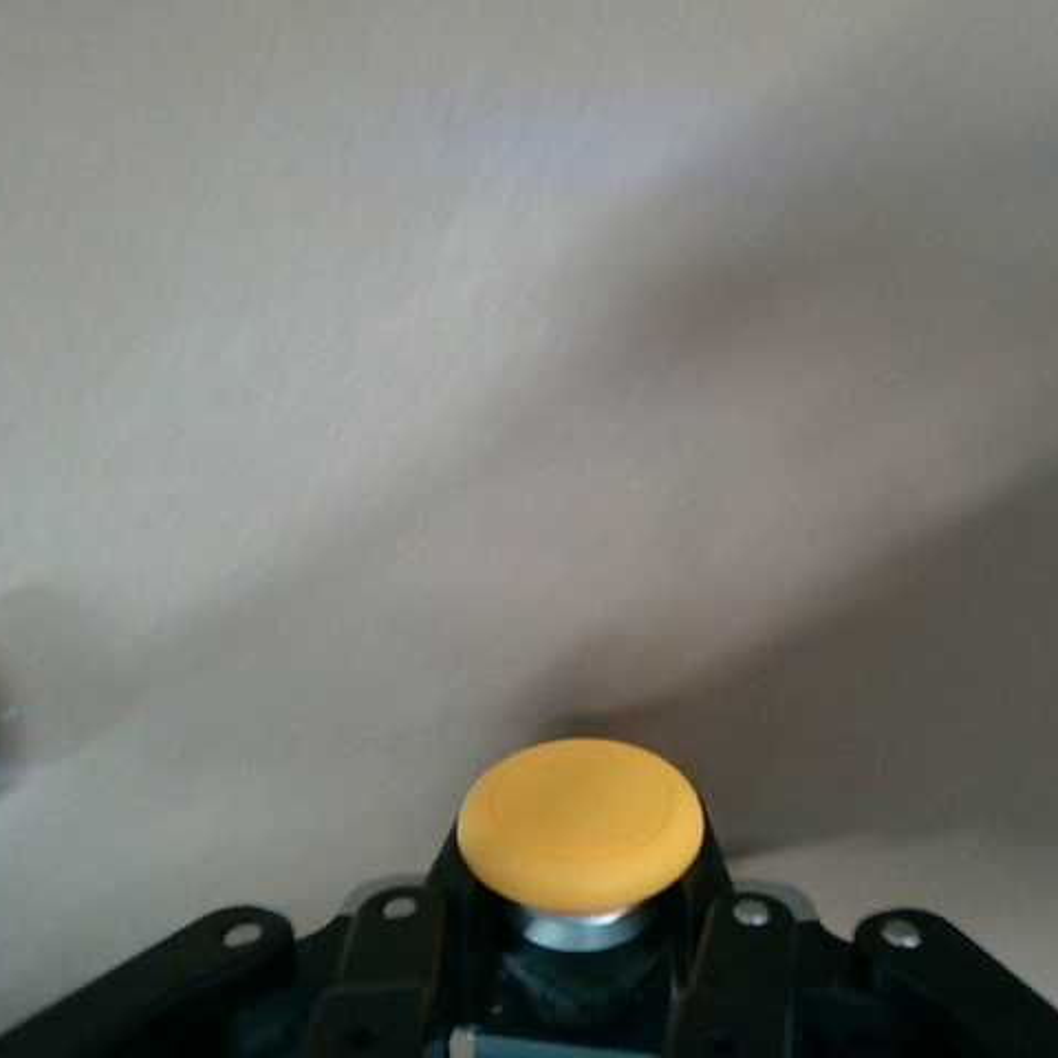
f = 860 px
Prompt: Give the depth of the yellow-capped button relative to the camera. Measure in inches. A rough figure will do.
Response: Approximately 5 inches

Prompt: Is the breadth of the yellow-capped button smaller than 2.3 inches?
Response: Yes

